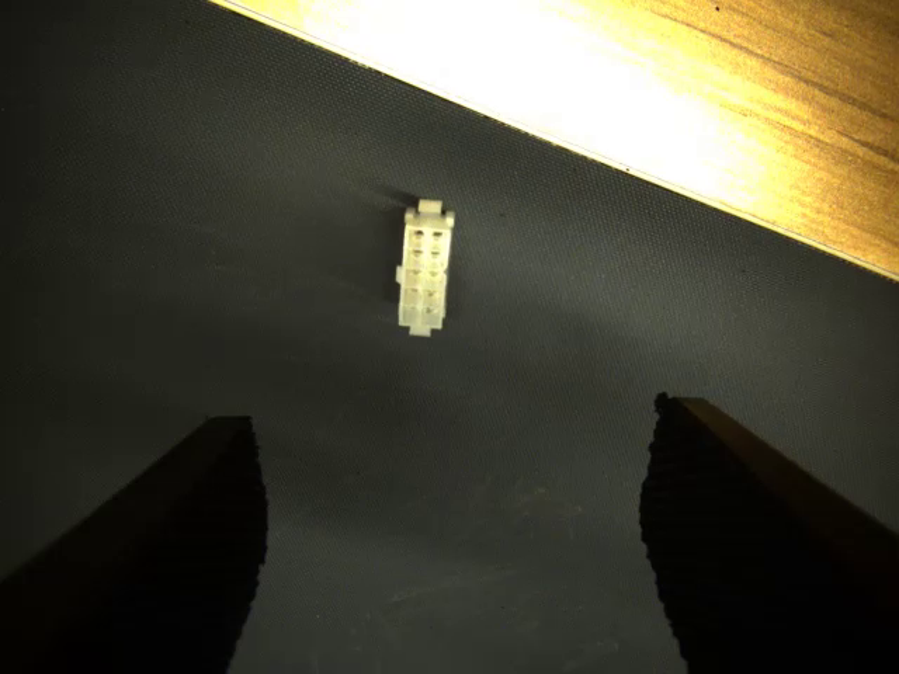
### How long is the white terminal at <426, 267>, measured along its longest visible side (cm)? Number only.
2.9

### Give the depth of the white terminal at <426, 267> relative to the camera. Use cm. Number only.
18.0

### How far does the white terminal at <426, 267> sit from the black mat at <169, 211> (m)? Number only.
0.056

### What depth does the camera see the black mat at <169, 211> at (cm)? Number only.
18.2

